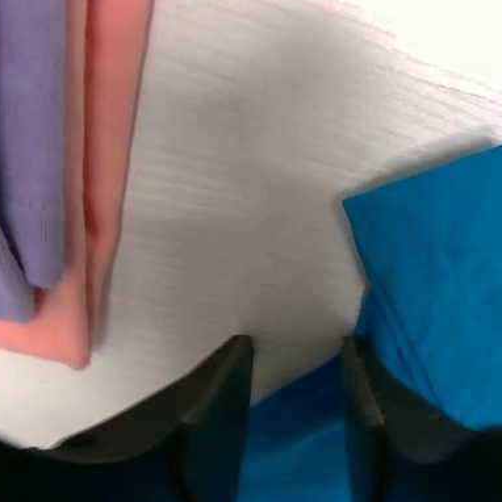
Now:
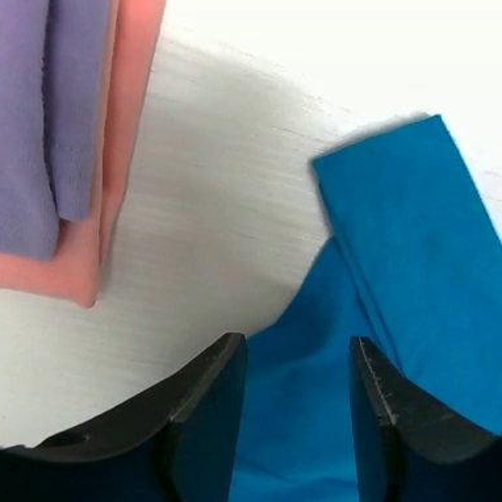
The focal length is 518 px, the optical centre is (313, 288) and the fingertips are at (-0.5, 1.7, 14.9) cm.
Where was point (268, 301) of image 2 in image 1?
[294, 359]
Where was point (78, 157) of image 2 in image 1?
[40, 214]
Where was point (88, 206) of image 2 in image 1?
[63, 266]
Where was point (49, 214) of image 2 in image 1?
[13, 280]
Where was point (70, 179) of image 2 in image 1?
[34, 239]
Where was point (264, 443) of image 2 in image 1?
out of view
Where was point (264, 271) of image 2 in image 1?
[290, 325]
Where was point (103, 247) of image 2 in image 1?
[93, 301]
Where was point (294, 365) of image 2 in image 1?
[324, 431]
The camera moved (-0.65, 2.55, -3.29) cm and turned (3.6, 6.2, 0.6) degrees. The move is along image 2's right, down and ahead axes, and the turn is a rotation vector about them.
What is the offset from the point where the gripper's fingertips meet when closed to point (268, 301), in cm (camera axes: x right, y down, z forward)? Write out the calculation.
Match in image 1: (294, 359)
Lens distortion: small
Without the rotation = (294, 359) rotated by (-3.6, -6.2, -0.6) degrees = (238, 394)
Shift in y = 394 − 301 = 93 px
Pixels from centre = 394 − 288 = 106 px
Depth = (focal length × move down − pixels from centre × move ahead) / shift = (518 × 2.55 − 106 × (-3.29)) / 93 = (1320.9 − (-348.74)) / 93 = 1669.64 / 93 = 18.0 cm
Right of the camera = (x − centre x) × depth / focal length = (268 − 313) × 18.0 / 518 = -1.6 cm
Down from the camera = (y − centre y) × depth / focal length = (301 − 288) × 18.0 / 518 = 0.5 cm
Offset = (right, down, depth) − fingertips = (-1.6, 0.5, 18.0) − (-0.5, 1.7, 14.9) = (-1.1, -1.2, 3.1) cm
If I closed now, would that point be between the fingertips? no
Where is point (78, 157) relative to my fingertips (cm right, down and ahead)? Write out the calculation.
Match in image 1: (40, 214)
Lens distortion: small
Without the rotation = (40, 214) rotated by (-3.6, -6.2, -0.6) degrees = (-35, 247)
Shift in x = -35 − 78 = -113 px
Pixels from centre = -35 − 313 = -348 px
Depth = (focal length × move right − pixels from centre × move ahead) / shift = (518 × (-0.65) − (-348) × (-3.29)) / (-113) = (-336.7 − 1144.92) / (-113) = -1481.62 / (-113) = 13.1 cm
Right of the camera = (x − centre x) × depth / focal length = (78 − 313) × 13.1 / 518 = -5.9 cm
Down from the camera = (y − centre y) × depth / focal length = (157 − 288) × 13.1 / 518 = -3.3 cm
Offset = (right, down, depth) − fingertips = (-5.9, -3.3, 13.1) − (-0.5, 1.7, 14.9) = (-5.4, -5.0, -1.8) cm
If I closed now, would that point be between the fingertips? no
